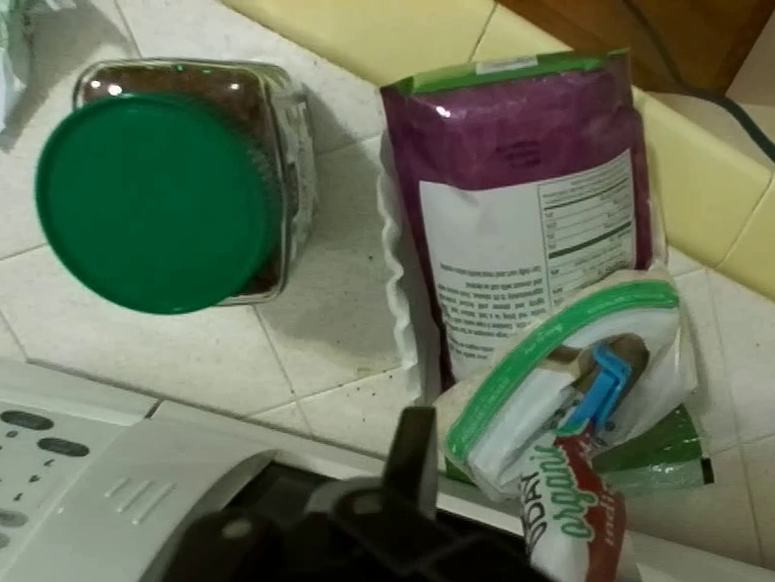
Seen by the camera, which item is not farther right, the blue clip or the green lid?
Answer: the green lid
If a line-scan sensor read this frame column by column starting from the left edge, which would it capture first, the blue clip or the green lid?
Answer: the green lid
